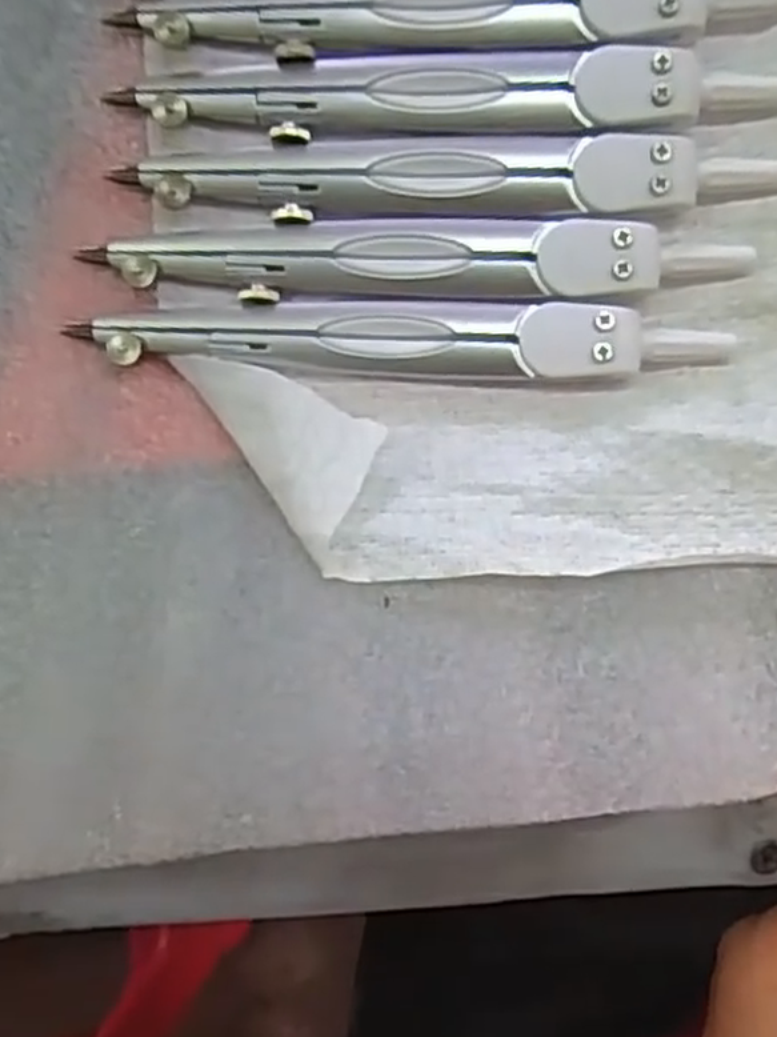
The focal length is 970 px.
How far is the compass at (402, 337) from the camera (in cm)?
19.1
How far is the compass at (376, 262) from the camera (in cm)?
19.0
